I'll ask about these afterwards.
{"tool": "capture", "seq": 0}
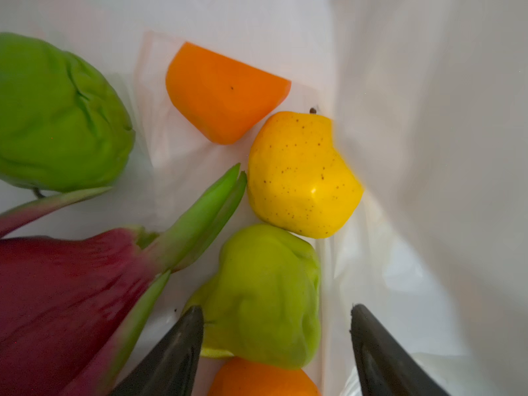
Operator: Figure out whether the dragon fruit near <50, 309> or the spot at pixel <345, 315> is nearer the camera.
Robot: dragon fruit near <50, 309>
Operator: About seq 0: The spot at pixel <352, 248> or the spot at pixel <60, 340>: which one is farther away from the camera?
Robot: spot at pixel <352, 248>
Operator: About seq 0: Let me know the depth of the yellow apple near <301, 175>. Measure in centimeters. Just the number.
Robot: 11.5
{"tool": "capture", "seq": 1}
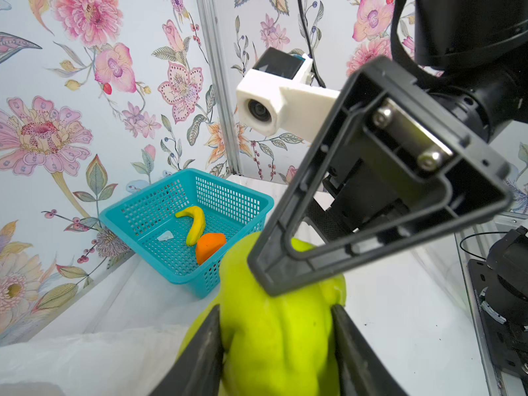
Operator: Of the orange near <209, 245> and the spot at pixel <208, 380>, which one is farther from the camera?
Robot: orange near <209, 245>
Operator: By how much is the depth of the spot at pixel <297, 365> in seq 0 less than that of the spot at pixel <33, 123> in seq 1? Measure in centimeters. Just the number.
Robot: 32.2
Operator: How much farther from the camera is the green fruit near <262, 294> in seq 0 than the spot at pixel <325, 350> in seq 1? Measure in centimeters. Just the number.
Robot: 2.9
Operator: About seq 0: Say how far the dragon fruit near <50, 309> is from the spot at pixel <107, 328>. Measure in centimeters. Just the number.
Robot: 2.0
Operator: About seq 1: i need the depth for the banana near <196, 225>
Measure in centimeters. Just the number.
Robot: 59.0
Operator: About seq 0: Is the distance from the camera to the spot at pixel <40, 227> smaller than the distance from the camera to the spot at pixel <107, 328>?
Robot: No.
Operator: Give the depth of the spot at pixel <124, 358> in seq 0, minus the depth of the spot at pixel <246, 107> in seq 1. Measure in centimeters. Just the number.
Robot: -6.3
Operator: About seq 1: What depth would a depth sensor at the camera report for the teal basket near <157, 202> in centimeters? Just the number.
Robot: 64.1
